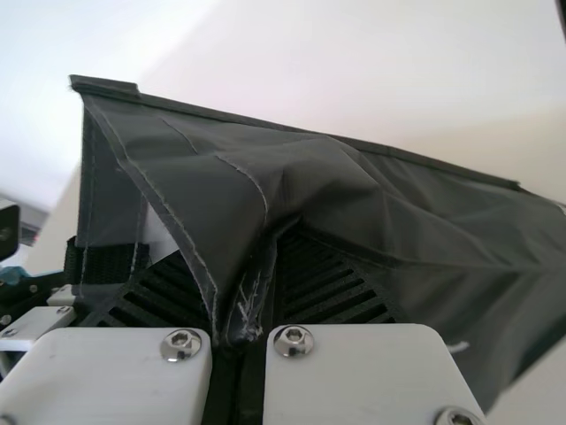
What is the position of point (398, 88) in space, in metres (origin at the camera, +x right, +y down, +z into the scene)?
(0.182, -0.195, 0.550)

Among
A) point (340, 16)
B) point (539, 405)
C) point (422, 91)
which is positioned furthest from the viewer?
point (422, 91)

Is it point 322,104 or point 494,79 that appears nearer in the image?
point 494,79

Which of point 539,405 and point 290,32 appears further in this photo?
point 290,32

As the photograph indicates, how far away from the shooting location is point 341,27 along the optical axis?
1.586 ft

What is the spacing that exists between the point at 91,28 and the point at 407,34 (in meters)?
0.510

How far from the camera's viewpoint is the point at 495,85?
0.490 m

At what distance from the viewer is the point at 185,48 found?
1.919 ft

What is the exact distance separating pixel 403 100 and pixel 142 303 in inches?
22.62

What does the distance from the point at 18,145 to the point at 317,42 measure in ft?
2.437

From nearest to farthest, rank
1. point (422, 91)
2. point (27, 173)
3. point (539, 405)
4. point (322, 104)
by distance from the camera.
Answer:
1. point (539, 405)
2. point (422, 91)
3. point (322, 104)
4. point (27, 173)

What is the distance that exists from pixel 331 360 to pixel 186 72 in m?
0.657

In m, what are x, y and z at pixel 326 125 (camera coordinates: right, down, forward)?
(0.084, -0.169, 0.680)

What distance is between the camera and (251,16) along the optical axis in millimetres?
512

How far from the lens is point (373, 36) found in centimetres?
48.0

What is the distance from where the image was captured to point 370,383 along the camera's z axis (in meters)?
0.059

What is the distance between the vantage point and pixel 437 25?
1.432 ft

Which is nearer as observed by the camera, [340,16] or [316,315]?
[316,315]

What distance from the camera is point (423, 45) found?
1.538ft

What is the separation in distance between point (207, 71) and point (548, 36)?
0.499 meters

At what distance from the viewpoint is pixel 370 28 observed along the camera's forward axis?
0.471 m

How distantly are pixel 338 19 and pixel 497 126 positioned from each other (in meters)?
0.309

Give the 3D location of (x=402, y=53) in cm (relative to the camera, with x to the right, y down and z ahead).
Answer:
(16.9, -22.5, 49.0)
